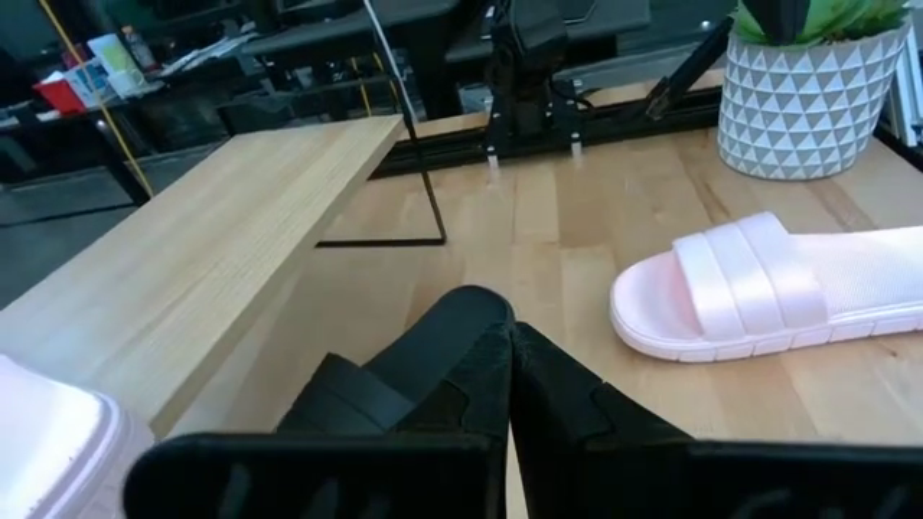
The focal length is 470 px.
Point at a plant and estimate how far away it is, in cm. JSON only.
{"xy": [838, 20], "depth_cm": 37.7}
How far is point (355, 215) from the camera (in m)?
0.607
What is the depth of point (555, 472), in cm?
6.7
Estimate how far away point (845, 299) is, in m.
0.313
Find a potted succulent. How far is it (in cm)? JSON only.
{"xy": [815, 49], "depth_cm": 37.9}
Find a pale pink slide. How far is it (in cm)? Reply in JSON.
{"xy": [757, 290], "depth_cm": 29.9}
